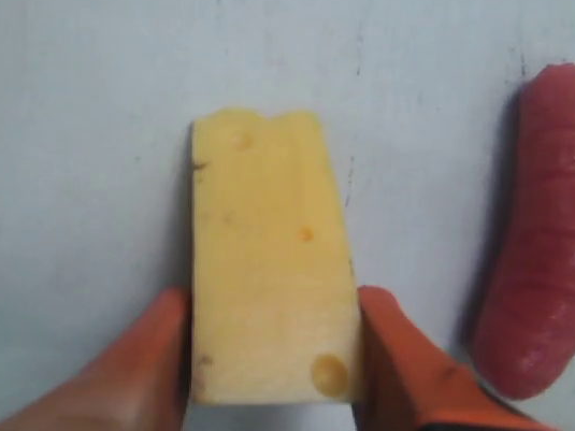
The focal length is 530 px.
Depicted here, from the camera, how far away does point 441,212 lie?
0.16 metres

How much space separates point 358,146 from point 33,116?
0.269 ft

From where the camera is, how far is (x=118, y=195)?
129 mm

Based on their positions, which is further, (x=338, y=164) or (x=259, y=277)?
(x=338, y=164)

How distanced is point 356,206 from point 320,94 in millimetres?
33

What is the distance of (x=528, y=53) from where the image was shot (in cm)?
15.6

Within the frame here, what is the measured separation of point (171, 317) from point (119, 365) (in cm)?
1.7

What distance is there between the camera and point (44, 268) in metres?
0.13

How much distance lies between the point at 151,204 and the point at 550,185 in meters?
0.10

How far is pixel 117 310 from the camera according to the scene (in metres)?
0.13

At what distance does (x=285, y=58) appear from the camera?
0.14 metres

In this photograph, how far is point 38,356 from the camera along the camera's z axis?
130mm

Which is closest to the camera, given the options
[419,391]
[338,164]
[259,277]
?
[419,391]

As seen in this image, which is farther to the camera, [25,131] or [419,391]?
[25,131]

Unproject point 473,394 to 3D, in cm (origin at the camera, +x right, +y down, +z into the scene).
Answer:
(2.7, 2.6, 7.9)

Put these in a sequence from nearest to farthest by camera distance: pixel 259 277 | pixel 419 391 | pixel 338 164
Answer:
1. pixel 419 391
2. pixel 259 277
3. pixel 338 164

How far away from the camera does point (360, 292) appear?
113 millimetres

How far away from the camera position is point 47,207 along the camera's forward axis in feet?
0.41

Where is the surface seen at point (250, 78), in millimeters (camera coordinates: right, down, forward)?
(-9, -35, 133)

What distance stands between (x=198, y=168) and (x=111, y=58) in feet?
0.11

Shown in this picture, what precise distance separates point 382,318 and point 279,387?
0.074ft

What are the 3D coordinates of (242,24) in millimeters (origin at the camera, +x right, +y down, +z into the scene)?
(-11, -48, 130)

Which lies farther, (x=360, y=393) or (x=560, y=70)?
(x=560, y=70)
